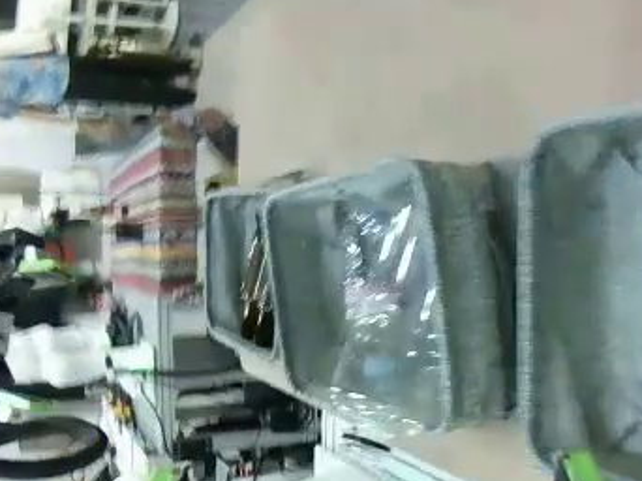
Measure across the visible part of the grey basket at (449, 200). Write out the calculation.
True span ~ 21.5 cm
Edges: (379, 167), (409, 430)
Apparent span = sqrt((409 - 379)**2 + (430 - 167)**2) = 265 px
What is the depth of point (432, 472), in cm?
90.1
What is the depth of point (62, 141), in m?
4.64
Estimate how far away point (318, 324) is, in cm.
75.7
